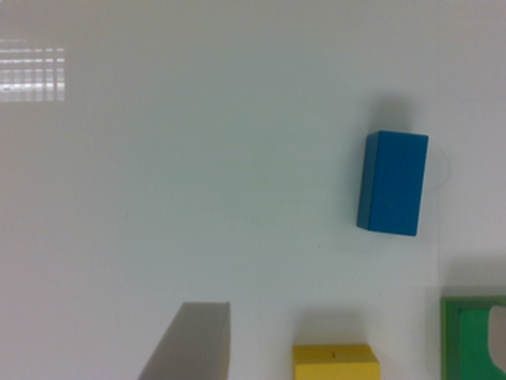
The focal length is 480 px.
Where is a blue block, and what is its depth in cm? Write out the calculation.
Pixel: (394, 162)
Edges: (386, 232), (398, 133)
Size in the image = √((398 − 386)² + (232 − 133)²) = 100 px
Real size ≈ 5.9 cm
Distance from the camera = focal length × real size / size in the image = 480 × 5.9 / 100 = 28.3 cm
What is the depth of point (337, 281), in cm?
31.7
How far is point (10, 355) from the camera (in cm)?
32.1
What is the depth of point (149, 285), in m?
0.318
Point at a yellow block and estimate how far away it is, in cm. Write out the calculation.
Pixel: (315, 361)
Edges: (293, 362), (377, 362)
Size in the image = 377 − 293 = 84 px
Real size ≈ 4.9 cm
Distance from the camera = focal length × real size / size in the image = 480 × 4.9 / 84 = 28.0 cm
